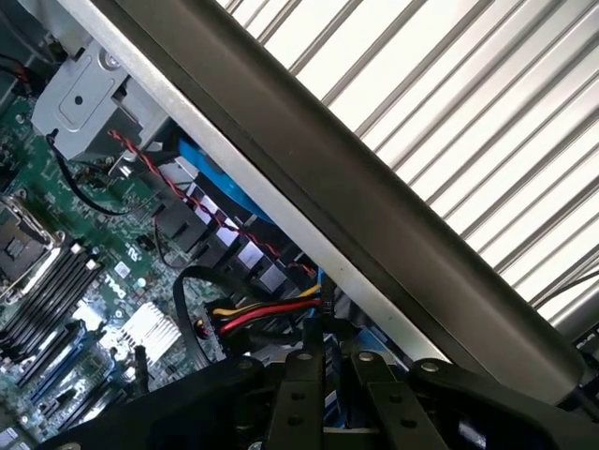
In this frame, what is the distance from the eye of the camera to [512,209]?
304 millimetres

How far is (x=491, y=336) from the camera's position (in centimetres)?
14.4

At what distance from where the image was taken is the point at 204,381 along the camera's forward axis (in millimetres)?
88

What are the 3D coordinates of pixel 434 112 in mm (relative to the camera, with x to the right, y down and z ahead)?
(114, -97, 307)

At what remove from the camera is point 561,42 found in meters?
0.284

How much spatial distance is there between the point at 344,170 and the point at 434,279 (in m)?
0.056

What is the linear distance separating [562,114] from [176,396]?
340 mm

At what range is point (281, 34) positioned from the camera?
0.321 metres

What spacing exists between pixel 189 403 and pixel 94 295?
325 mm

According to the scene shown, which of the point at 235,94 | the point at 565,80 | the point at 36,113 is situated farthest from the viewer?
the point at 565,80

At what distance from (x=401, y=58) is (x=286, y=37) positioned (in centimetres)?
10.1

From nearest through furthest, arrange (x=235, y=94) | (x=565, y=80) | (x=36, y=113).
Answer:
1. (x=235, y=94)
2. (x=36, y=113)
3. (x=565, y=80)

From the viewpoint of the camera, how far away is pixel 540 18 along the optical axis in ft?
0.935

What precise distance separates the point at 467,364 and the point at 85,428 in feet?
0.439

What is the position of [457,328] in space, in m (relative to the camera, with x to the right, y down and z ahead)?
(0.063, 0.040, 0.146)

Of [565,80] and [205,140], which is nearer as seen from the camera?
[205,140]

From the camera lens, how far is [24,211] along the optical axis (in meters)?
0.353

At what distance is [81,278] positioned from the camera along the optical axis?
1.156ft

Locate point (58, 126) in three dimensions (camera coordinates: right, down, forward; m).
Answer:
(-0.164, -0.070, 0.248)

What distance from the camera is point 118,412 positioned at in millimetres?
76

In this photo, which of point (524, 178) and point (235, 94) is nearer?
point (235, 94)

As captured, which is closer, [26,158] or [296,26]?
[296,26]

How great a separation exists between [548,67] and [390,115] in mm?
126
